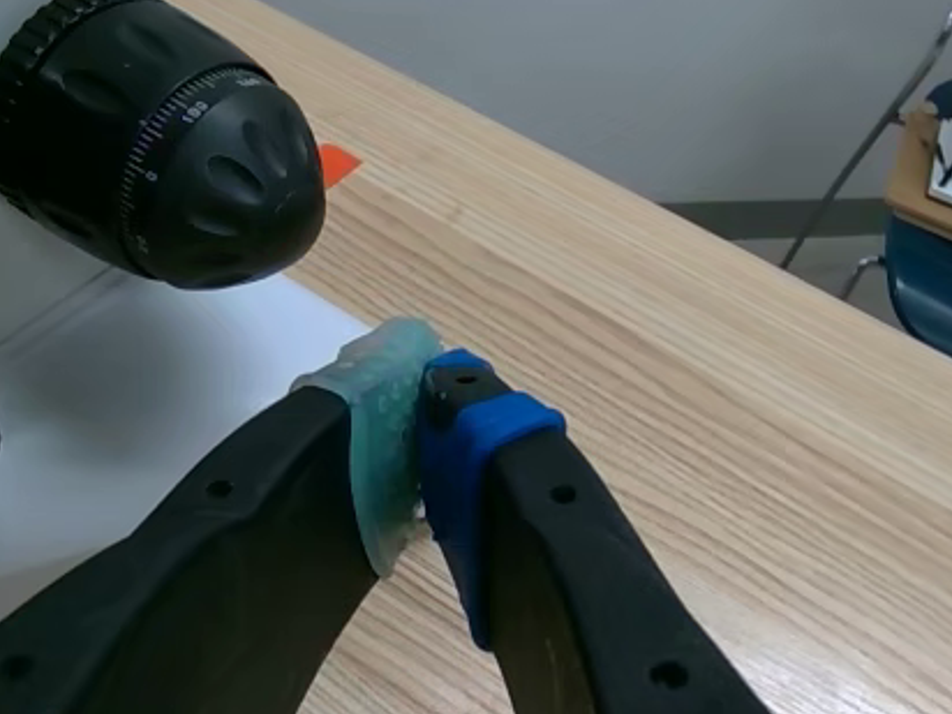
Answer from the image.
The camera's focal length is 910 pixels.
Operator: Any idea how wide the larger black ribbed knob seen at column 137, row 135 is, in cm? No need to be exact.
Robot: Just about 7 centimeters.
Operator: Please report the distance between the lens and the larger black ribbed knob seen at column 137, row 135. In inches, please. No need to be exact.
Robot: Depth: 7 inches.
